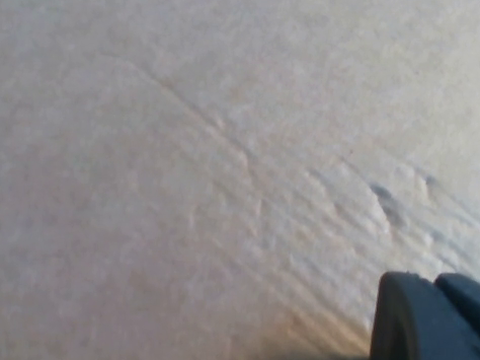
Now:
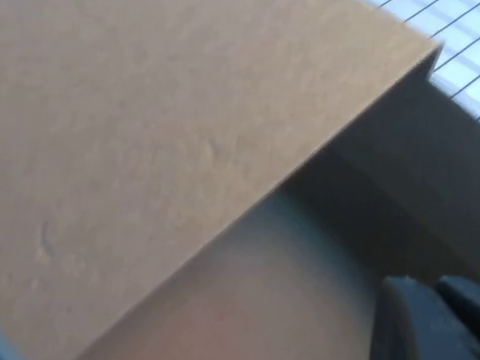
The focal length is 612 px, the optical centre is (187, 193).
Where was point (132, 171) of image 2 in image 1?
[222, 245]
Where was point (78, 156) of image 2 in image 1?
[87, 200]
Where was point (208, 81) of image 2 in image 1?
[333, 33]
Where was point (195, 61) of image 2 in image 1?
out of view
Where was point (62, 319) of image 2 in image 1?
out of view
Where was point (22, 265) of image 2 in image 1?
out of view
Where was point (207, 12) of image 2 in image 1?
out of view
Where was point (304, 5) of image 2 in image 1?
out of view
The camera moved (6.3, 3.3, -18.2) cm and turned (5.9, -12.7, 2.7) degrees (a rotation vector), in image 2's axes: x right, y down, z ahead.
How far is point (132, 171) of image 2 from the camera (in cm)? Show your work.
Same point in image 1: (222, 245)
Lens distortion: small
With the camera's turn undone = (222, 245) rotated by (-5.9, 12.7, -2.7) degrees = (368, 308)
Parallax in x = 368 - 132 = 236 px
Pixels from centre = 368 - 187 = 181 px
Depth = (focal length * move right - pixels from centre * move ahead) / parallax = (612 * 6.3 - 181 * (-18.2)) / 236 = (3855.6 - (-3294.2)) / 236 = 7149.8 / 236 = 30.3 cm
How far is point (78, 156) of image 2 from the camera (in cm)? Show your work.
Same point in image 1: (87, 200)
Lens distortion: small
With the camera's turn undone = (87, 200) rotated by (-5.9, 12.7, -2.7) degrees = (225, 265)
Parallax in x = 225 - 78 = 147 px
Pixels from centre = 225 - 187 = 38 px
Depth = (focal length * move right - pixels from centre * move ahead) / parallax = (612 * 6.3 - 38 * (-18.2)) / 147 = (3855.6 - (-691.6)) / 147 = 4547.2 / 147 = 30.9 cm
